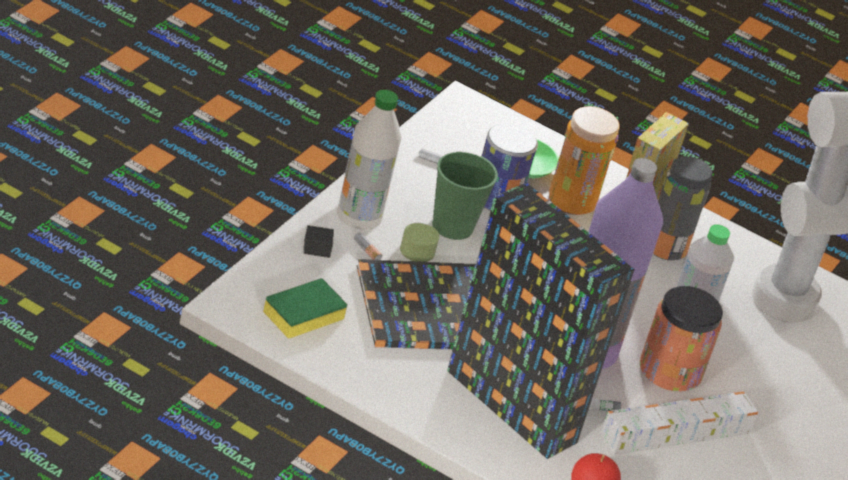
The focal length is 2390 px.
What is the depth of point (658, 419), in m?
3.055
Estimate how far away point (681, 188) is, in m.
3.305
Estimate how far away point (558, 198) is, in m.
3.414
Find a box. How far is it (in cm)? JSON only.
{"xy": [538, 319], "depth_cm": 294.1}
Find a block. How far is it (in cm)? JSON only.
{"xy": [318, 241], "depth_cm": 322.2}
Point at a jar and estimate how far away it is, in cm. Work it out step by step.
Position in the image: (682, 206)
Edges: (662, 258), (695, 158)
Apparent span = sqrt((695 - 662)^2 + (258 - 158)^2) = 105 px
Actual span ≈ 15.2 cm
Distance from the camera = focal length * actual span / apparent span = 2390 * 15.2 / 105 = 346.0 cm
